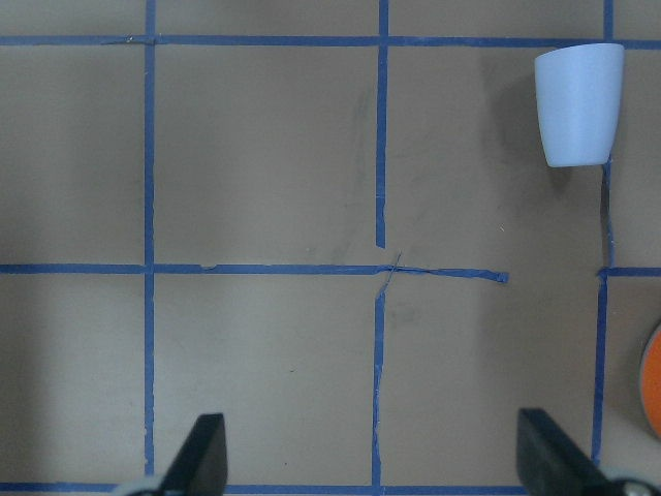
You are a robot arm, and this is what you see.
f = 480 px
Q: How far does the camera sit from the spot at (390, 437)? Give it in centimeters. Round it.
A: 52cm
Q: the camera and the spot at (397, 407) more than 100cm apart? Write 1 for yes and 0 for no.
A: 0
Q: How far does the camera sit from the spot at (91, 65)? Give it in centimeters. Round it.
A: 49cm
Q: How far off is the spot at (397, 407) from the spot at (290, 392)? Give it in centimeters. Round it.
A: 12cm
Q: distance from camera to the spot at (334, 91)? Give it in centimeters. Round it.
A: 50cm
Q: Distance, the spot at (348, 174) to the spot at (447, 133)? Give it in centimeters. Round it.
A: 11cm
